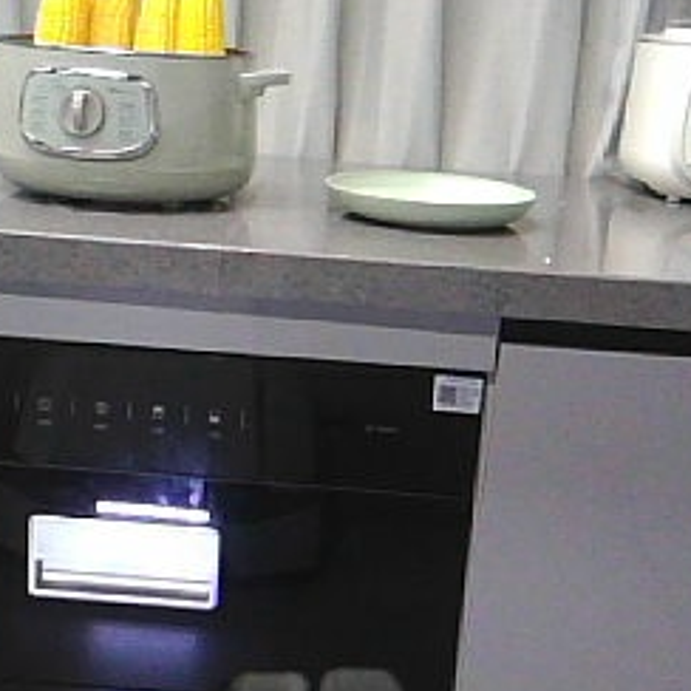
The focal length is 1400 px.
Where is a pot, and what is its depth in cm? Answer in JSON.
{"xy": [83, 123], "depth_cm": 117.9}
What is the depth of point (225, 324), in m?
1.13
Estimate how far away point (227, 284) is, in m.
1.11
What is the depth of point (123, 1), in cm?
134.8
